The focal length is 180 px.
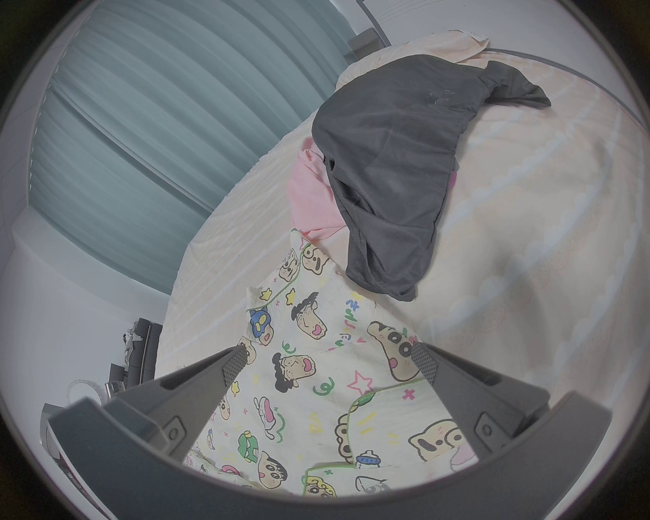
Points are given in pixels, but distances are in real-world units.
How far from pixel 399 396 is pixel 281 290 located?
0.629 feet

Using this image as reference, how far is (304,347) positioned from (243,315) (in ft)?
0.51

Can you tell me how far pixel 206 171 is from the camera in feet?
3.50

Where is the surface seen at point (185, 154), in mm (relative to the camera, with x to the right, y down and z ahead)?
(-1005, -765, 928)

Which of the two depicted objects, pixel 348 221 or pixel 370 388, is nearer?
pixel 370 388

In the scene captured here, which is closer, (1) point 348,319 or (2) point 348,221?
(1) point 348,319

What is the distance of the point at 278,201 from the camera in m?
0.40

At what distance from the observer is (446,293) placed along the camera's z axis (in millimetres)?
125

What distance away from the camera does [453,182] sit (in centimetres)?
15.7

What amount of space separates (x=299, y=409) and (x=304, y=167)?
0.953 feet

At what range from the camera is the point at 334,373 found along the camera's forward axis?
5.51 inches

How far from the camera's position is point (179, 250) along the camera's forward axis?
1413 mm

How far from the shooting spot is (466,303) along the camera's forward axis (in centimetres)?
11.2

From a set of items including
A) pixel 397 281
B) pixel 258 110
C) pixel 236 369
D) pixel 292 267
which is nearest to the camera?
pixel 236 369

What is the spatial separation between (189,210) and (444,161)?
1.69 m

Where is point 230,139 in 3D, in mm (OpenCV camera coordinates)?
(-654, -839, 973)

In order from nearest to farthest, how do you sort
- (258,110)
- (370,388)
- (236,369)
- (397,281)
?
1. (236,369)
2. (370,388)
3. (397,281)
4. (258,110)

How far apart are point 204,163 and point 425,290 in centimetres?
150.2

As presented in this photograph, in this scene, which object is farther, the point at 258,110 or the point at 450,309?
the point at 258,110

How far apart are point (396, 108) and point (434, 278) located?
0.638 feet

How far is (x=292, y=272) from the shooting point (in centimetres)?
24.7

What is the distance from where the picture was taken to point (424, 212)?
0.443 feet

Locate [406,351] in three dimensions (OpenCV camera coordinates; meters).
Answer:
(0.057, 0.063, 0.107)
